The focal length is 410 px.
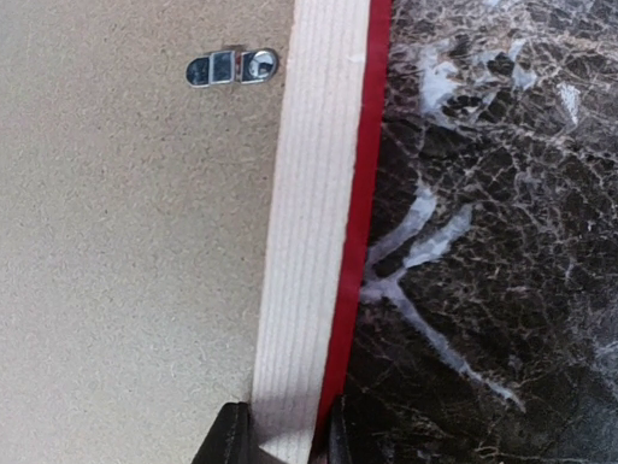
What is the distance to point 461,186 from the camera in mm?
86

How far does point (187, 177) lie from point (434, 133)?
60 millimetres

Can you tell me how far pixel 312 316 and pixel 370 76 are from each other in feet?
0.157

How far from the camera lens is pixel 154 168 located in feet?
0.337

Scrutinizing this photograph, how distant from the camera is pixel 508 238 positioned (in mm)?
83

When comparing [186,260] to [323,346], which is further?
[186,260]

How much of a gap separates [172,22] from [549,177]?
10.0 centimetres

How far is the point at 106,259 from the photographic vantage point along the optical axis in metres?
0.112

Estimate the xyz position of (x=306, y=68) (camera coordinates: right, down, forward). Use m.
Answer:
(0.000, -0.031, 0.075)

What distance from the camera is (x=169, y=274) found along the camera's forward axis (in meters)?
0.104

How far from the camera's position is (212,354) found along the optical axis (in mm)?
101

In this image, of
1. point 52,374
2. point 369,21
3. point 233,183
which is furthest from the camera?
point 52,374

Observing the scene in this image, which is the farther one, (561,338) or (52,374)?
(52,374)

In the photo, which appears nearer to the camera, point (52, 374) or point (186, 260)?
point (186, 260)

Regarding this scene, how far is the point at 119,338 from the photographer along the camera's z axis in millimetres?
114

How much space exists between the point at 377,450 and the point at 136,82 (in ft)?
0.353

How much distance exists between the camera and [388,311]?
94 mm

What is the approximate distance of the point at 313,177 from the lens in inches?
3.00

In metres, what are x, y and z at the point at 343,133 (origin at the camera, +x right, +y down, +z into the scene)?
(0.006, -0.018, 0.074)

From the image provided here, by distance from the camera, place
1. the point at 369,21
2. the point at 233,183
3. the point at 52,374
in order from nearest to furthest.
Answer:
the point at 369,21 < the point at 233,183 < the point at 52,374

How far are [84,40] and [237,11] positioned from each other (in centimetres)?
5.9

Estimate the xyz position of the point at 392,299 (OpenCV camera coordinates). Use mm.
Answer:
(19, 16, 94)

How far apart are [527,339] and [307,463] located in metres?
0.056
